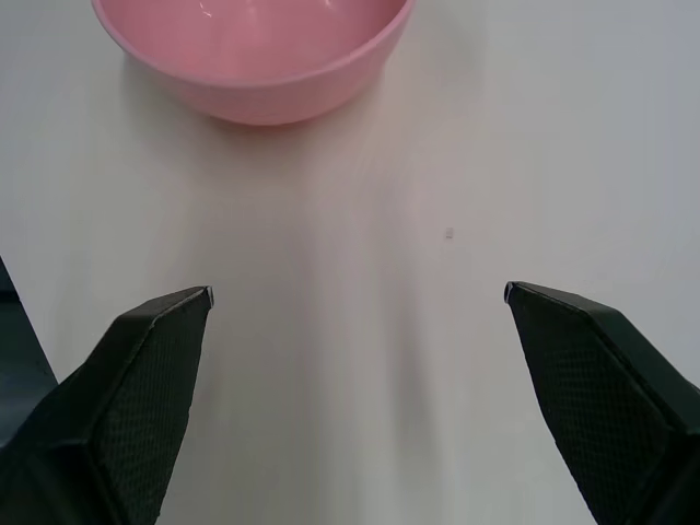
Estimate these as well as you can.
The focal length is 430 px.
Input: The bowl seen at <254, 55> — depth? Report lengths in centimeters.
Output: 22.3 cm
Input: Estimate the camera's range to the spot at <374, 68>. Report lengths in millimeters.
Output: 182 mm
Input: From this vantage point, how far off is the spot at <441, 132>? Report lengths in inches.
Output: 8.2 in
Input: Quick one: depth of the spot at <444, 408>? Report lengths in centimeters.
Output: 16.5 cm
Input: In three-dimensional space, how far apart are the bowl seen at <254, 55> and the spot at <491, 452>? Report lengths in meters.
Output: 0.214 m
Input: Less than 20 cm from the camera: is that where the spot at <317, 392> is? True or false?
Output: true
